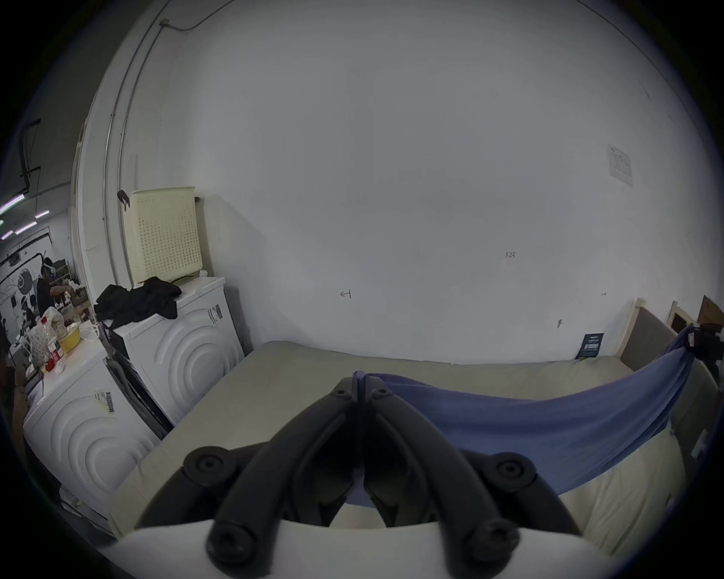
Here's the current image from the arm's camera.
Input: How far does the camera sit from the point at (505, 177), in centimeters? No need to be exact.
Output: 57 cm
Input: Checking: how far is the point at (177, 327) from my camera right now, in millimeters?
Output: 625 mm
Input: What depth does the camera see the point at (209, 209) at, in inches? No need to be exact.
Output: 36 in
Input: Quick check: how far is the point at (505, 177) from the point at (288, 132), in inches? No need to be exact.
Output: 33 in
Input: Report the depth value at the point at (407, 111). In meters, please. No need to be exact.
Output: 0.57 m
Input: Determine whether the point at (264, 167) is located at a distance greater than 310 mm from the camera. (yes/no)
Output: Yes
